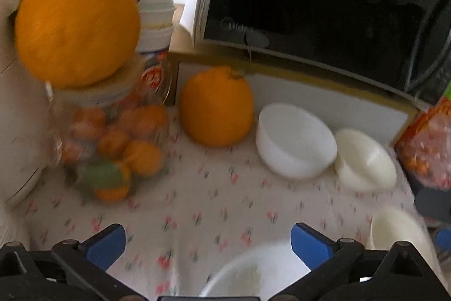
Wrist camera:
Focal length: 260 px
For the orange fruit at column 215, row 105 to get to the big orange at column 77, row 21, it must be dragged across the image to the left.
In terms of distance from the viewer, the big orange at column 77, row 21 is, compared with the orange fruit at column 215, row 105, closer.
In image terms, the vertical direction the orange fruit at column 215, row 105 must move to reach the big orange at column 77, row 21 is up.
